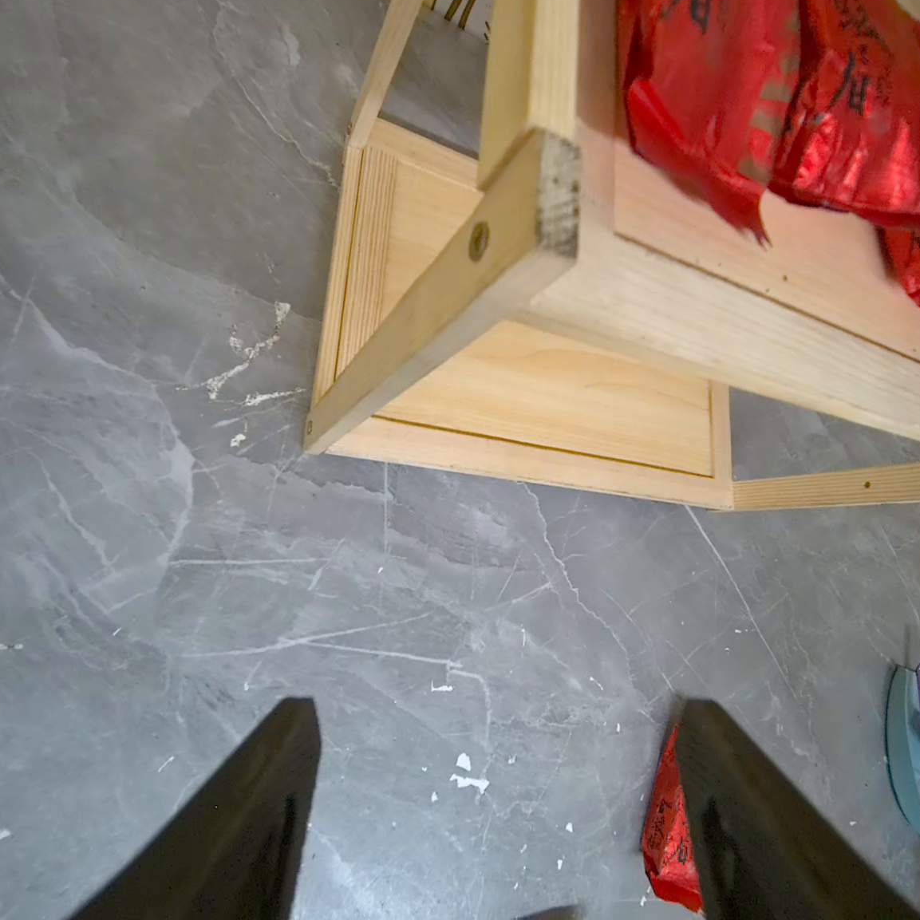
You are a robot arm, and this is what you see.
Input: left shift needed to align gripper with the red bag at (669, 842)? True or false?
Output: false
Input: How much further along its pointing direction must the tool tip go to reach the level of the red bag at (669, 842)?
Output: Still 11.8 centimetres.
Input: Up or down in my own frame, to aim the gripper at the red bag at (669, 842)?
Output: The gripper should go down.
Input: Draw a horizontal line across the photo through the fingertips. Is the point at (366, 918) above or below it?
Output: In the photo, the point at (366, 918) is below the fingertips.
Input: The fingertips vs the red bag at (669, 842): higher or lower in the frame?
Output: The fingertips are higher in the frame.
